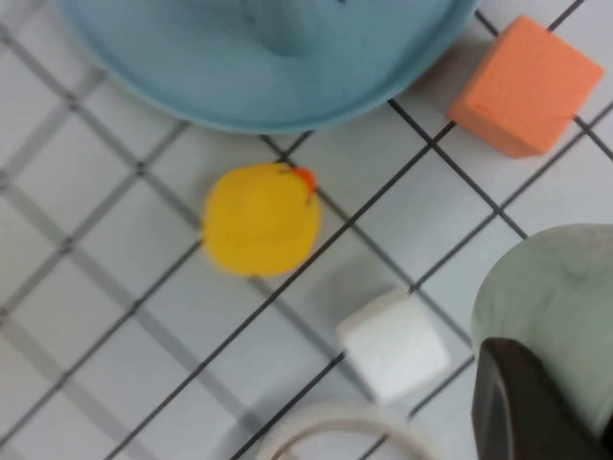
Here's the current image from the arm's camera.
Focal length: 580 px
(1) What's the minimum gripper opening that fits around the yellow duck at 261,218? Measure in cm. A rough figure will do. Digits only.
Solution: 5
